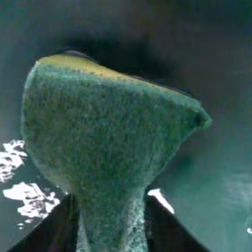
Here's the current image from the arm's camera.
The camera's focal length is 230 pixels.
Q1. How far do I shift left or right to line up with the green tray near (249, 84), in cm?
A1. 6.1cm to the right

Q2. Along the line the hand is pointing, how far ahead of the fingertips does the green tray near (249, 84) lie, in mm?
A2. 26mm

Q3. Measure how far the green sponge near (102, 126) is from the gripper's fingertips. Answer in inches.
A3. 1.5in

